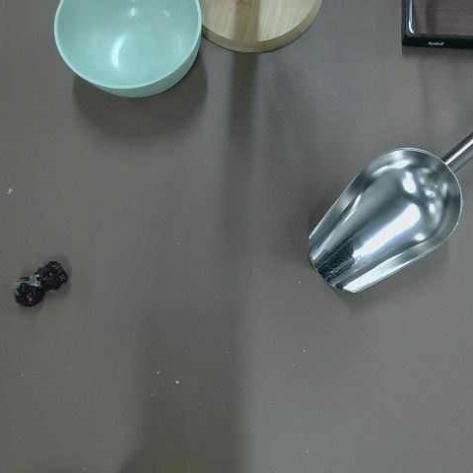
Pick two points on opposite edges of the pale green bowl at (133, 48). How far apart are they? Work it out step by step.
Real size ≈ 12.6 cm
Opposite edges: (58, 48), (198, 48)
Apparent size = 198 - 58 = 140 px
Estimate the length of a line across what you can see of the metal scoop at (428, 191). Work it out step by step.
Real size ≈ 8.8 cm
Opposite edges: (391, 150), (457, 224)
Apparent size = sqrt((457 - 391)^2 + (224 - 150)^2) = 99 px
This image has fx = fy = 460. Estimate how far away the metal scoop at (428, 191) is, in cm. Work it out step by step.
Distance = focal length * real size / apparent size = 460 * 8.8 / 99 = 40.9 cm
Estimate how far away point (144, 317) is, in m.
0.423
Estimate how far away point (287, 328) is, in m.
0.424
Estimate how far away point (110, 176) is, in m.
0.447
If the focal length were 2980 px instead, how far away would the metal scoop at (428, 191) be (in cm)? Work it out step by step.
Distance = focal length * real size / apparent size = 2980 * 8.8 / 99 = 264.9 cm
